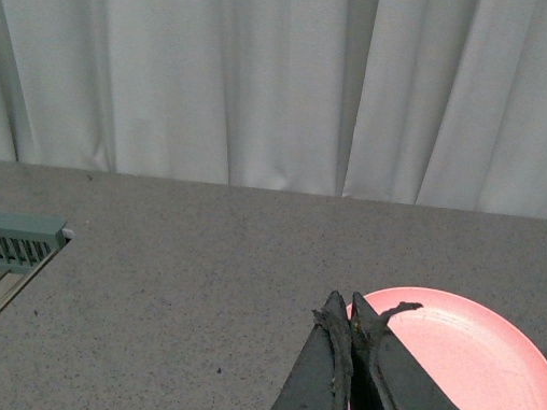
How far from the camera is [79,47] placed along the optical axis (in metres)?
0.704

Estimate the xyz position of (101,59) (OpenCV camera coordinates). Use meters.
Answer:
(-0.271, -0.230, 0.708)

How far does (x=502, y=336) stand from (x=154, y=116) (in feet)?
1.970

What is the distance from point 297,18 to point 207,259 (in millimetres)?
358

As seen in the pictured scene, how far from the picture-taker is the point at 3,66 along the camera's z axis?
2.466 feet

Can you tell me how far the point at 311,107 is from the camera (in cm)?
67.0

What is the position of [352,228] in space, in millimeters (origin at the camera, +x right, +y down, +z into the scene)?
(122, 36, 652)

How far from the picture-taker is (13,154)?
82.8cm

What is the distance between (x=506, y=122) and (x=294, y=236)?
0.367 m

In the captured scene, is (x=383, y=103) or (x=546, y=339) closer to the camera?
(x=546, y=339)

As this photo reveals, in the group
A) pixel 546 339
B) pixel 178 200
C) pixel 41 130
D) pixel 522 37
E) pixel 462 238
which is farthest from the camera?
pixel 41 130

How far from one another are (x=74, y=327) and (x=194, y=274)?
0.147 meters

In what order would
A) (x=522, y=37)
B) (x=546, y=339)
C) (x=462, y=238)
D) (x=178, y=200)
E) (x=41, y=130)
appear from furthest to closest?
1. (x=41, y=130)
2. (x=178, y=200)
3. (x=462, y=238)
4. (x=522, y=37)
5. (x=546, y=339)

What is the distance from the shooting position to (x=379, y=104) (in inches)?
25.20

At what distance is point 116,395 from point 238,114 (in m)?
0.457

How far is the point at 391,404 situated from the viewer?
0.211 feet

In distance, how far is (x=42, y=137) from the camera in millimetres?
782

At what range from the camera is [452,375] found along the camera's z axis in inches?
16.31

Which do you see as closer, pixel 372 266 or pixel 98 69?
pixel 372 266

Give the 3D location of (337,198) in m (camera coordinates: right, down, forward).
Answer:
(0.110, -0.011, 0.730)

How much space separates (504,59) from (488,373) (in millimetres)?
418

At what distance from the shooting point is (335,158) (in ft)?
2.318
